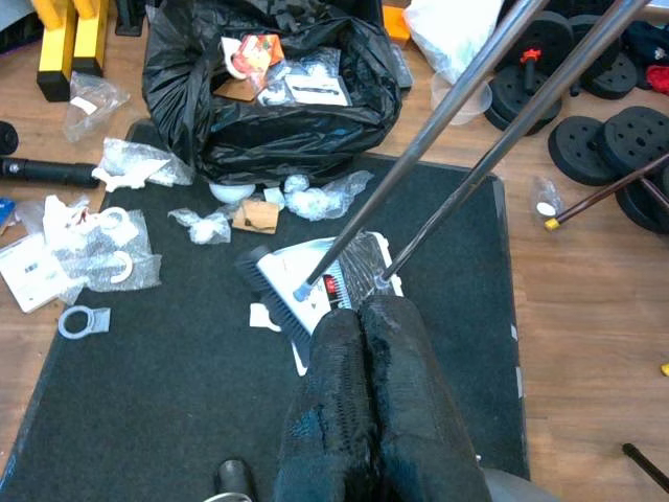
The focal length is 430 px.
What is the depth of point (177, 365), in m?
0.787
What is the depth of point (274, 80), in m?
0.909
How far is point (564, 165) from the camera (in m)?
1.100
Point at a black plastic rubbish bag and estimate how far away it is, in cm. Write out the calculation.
Pixel: (235, 141)
Edge pixels: (143, 92), (399, 92)
Size in pixels = 399 - 143 = 256 px
Physical size ≈ 49.1 cm
Depth = focal length * physical size / size in pixels = 430 * 49.1 / 256 = 82.5 cm
